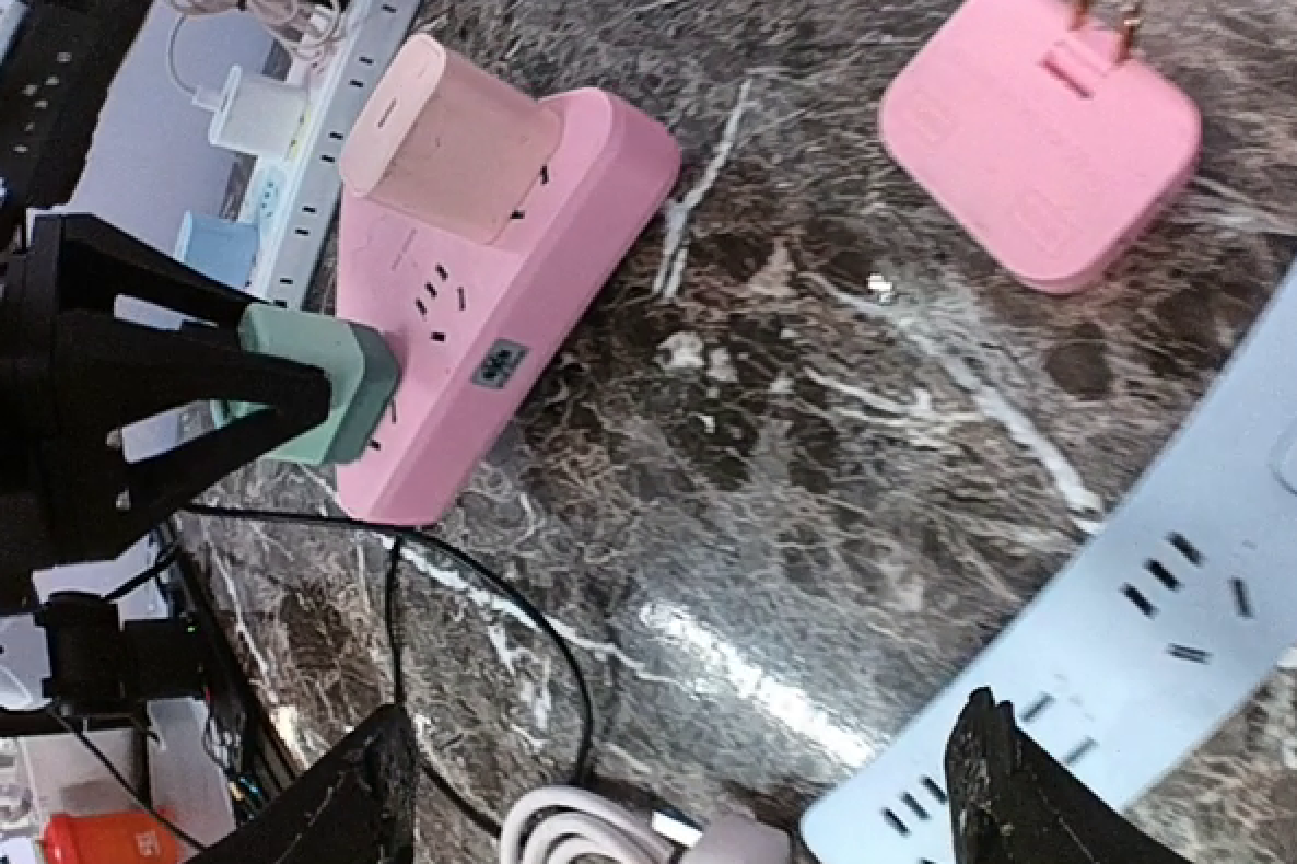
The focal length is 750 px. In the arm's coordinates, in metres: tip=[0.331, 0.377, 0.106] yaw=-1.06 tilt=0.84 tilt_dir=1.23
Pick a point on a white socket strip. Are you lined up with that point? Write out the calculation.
White socket strip: at (1252, 526)
Spot straight below the gripper: (913, 629)
Offset right in the picture ≈ 0.077 m
Offset up in the picture ≈ 0.025 m
Picture right, in the arm's axes = (cos(yaw), sin(yaw)) = (cos(-1.06), sin(-1.06)) = (0.489, -0.872)
Picture up, in the arm's axes = (-sin(yaw), cos(yaw)) = (0.872, 0.489)
Move = offset right × picture right + offset up × picture up = 0.077 × (0.489, -0.872) + 0.025 × (0.872, 0.489) = (0.059, -0.055) m
New position = tip + move = (0.331, 0.377) + (0.059, -0.055) = (0.390, 0.322) m
Length of the move = √(0.059² + (-0.055)²) = 0.081 m
Lined up (within 0.02 m)? 0.081 ≥ 0.02, so no
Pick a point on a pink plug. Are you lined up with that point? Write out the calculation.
Pink plug: at (1029, 121)
Spot straight below the gripper: (913, 629)
Offset right in the picture ≈ 0.040 m
Offset up in the picture ≈ 0.110 m
Picture right, in the arm's axes = (cos(yaw), sin(yaw)) = (cos(-1.06), sin(-1.06)) = (0.489, -0.872)
Picture up, in the arm's axes = (-sin(yaw), cos(yaw)) = (0.872, 0.489)
Move = offset right × picture right + offset up × picture up = 0.040 × (0.489, -0.872) + 0.110 × (0.872, 0.489) = (0.115, 0.019) m
New position = tip + move = (0.331, 0.377) + (0.115, 0.019) = (0.446, 0.396) m
Length of the move = √(0.115² + 0.019²) = 0.117 m
Lined up (within 0.02 m)? 0.117 ≥ 0.02, so no
